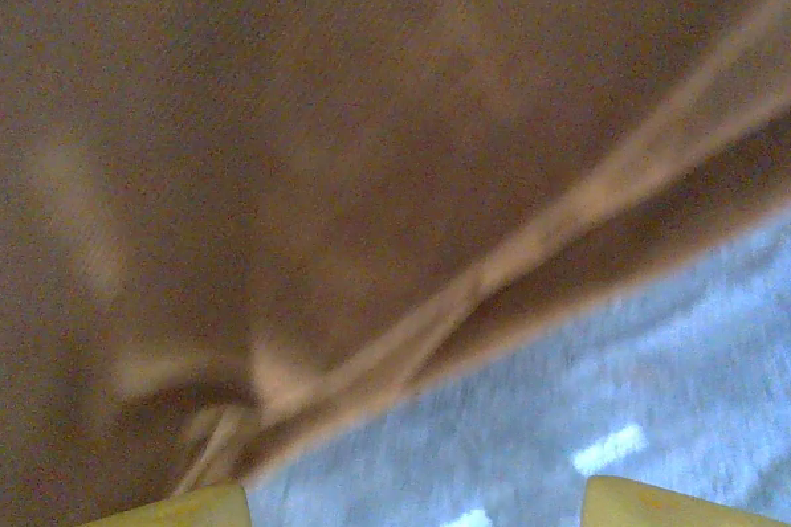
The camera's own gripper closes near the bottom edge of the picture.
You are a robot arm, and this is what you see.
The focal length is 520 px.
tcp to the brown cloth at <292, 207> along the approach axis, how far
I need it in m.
0.033 metres.
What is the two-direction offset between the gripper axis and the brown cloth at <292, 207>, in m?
0.024 metres to the left, 0.046 metres up.
